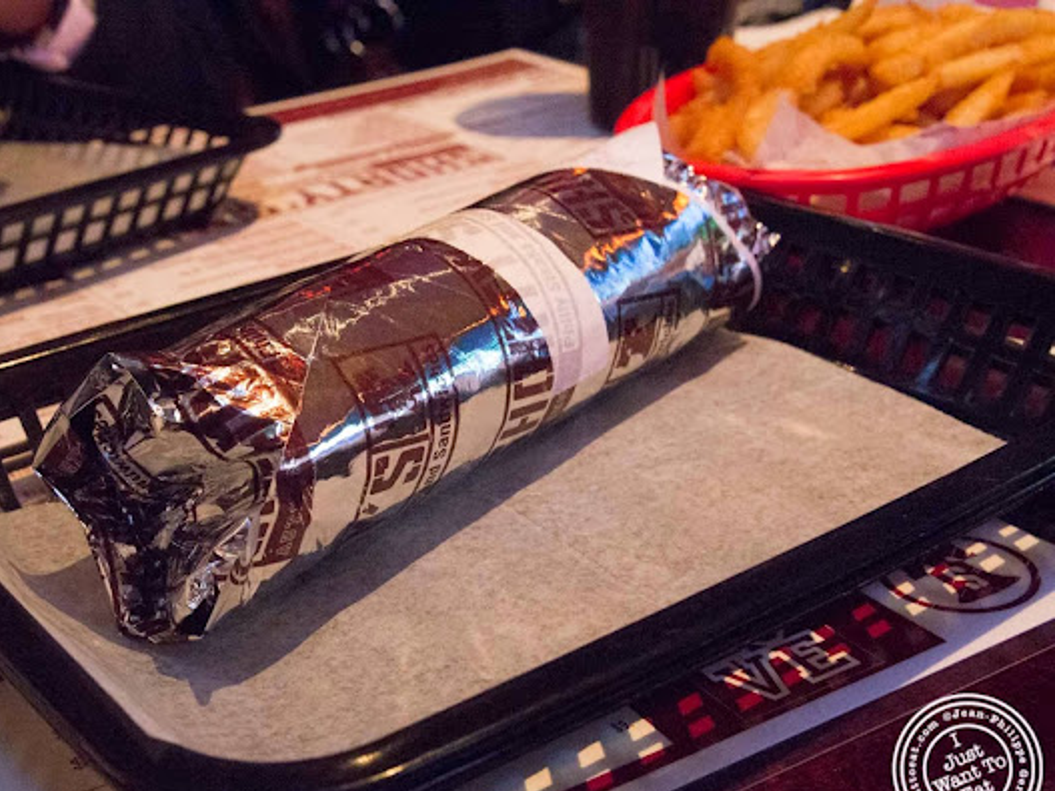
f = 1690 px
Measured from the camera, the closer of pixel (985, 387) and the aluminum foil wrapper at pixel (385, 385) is the aluminum foil wrapper at pixel (385, 385).
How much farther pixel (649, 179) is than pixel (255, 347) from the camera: 10.2 centimeters.
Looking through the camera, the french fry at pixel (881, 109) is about 69.2 centimeters away.
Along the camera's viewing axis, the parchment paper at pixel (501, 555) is 51.5 centimeters out.
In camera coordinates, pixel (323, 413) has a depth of 47.9 centimeters.
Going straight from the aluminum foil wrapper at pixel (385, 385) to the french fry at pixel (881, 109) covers 30.7 centimeters.
